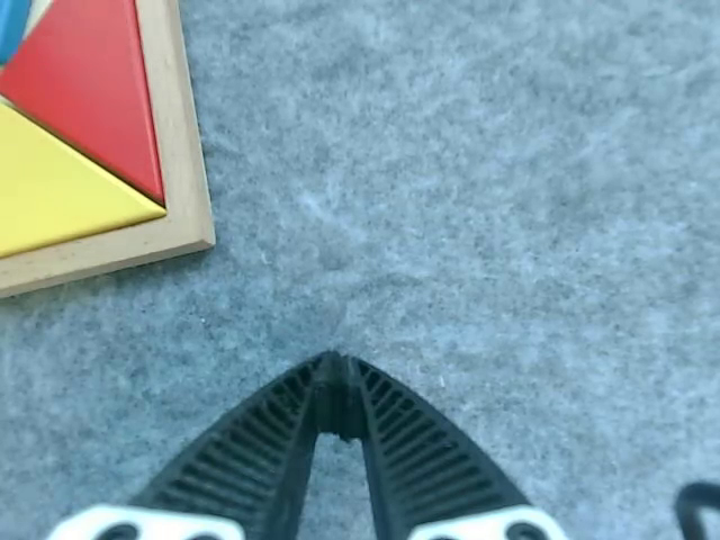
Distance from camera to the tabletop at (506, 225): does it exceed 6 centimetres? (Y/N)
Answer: Y
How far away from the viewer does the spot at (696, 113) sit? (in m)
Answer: I'd estimate 0.133 metres.
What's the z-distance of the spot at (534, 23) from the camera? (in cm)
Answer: It's about 14.2 centimetres away.
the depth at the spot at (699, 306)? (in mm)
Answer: I'd estimate 126 millimetres.
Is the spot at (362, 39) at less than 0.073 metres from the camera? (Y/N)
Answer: N
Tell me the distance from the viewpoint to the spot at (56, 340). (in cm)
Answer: I'd say 14.8 centimetres.
